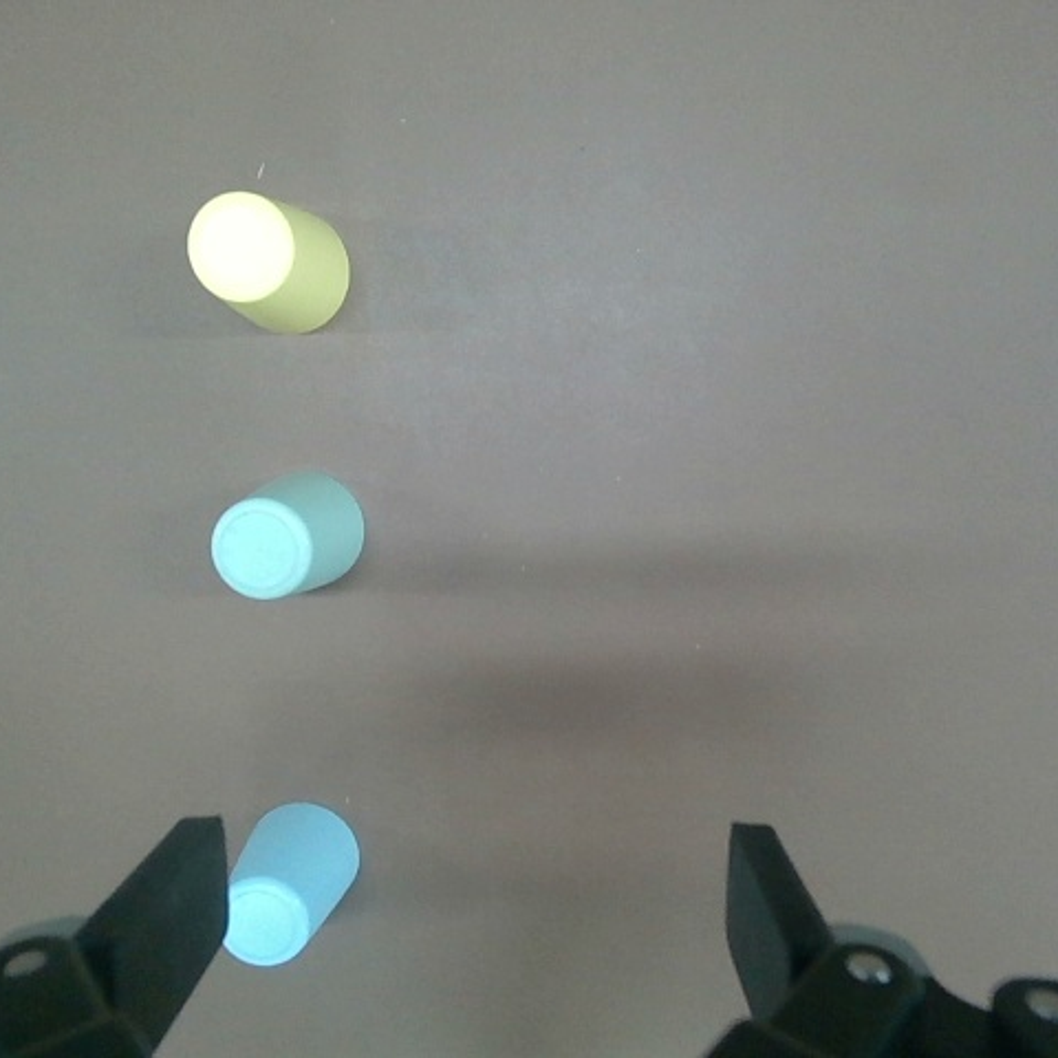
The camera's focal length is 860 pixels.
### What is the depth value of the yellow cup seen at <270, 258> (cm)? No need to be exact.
44 cm.

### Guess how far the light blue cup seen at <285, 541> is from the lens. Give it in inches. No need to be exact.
18 in.

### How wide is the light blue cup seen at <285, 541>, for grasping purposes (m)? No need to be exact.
0.07 m.

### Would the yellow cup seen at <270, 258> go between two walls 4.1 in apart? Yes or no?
Yes.

